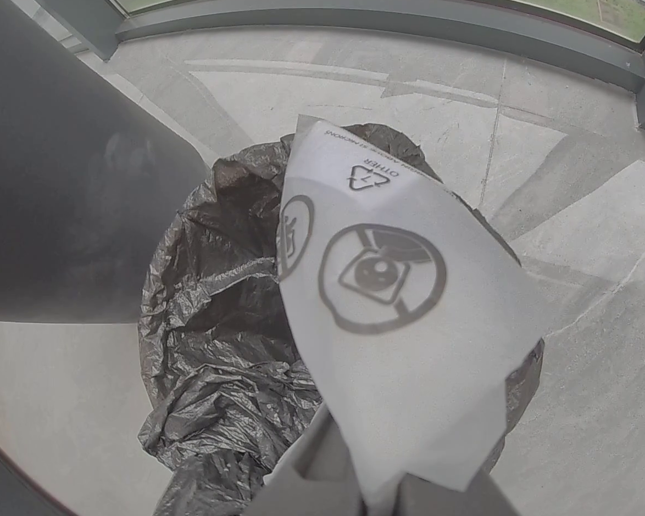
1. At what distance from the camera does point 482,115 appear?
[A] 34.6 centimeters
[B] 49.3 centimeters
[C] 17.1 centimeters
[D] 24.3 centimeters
A
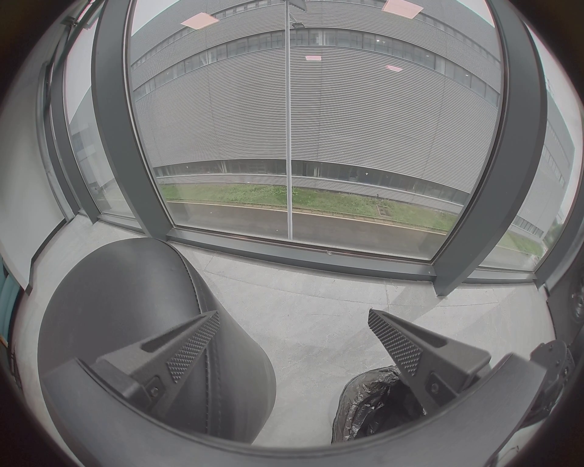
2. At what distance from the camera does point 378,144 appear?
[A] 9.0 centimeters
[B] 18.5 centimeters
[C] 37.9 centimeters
C
